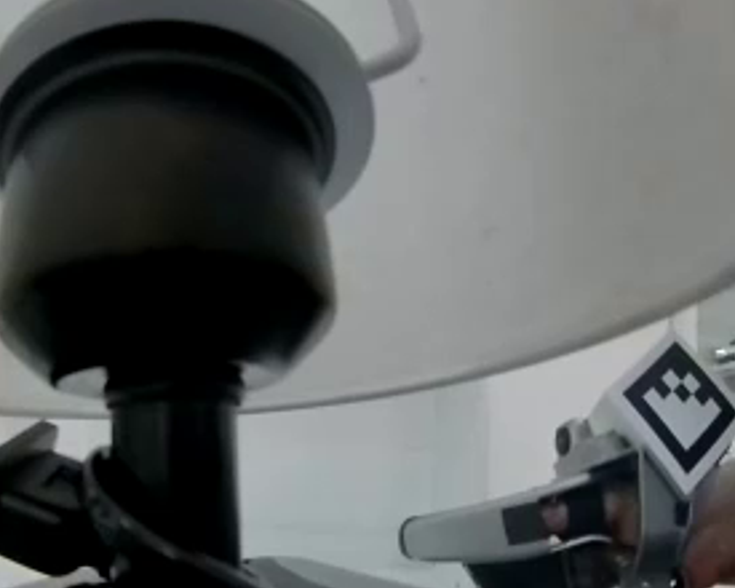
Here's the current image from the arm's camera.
What's the distance from my viewpoint to pixel (501,509)? Tell me briefly.
Answer:
Measured from the camera, pixel (501,509) is 0.211 m away.
What is the depth value of pixel (412,404)? Tell me briefly.
Answer:
Pixel (412,404) has a depth from the camera of 0.946 m.
Tell me the distance from the viewpoint to pixel (388,541). Tell me briefly.
Answer:
From the lens, pixel (388,541) is about 0.828 m away.
Please report the distance between the lens and pixel (420,415). Tell me briefly.
Answer:
Pixel (420,415) appears at a camera distance of 0.940 m.
